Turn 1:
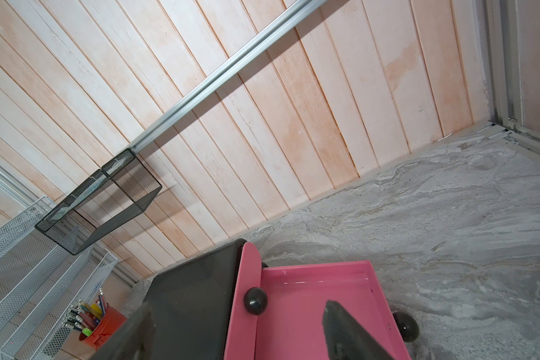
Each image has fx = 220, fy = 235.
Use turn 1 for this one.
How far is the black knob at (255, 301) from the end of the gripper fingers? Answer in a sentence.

Measured from the fingertips, the black knob at (255, 301) is 7.8 inches away.

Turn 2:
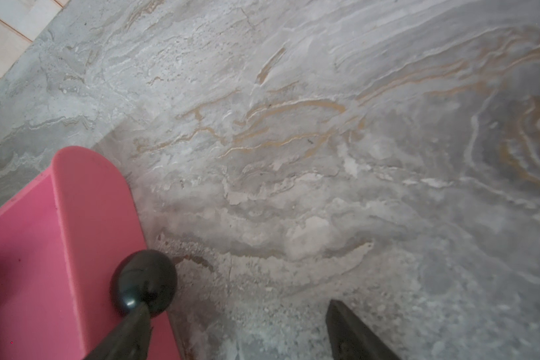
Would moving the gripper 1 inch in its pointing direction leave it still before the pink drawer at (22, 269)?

yep

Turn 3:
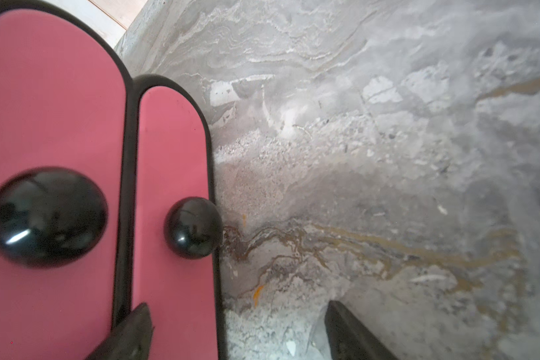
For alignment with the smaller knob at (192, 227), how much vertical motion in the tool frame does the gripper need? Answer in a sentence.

Relative to where the jaws point in the wrist view, the smaller knob at (192, 227) is 0.9 inches up.

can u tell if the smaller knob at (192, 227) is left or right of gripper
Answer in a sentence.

To bring the tool in line with the smaller knob at (192, 227), nudge it left.

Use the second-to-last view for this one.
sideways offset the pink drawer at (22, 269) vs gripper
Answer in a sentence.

The off-center distance of the pink drawer at (22, 269) from the gripper centerline is 6.9 inches to the left.

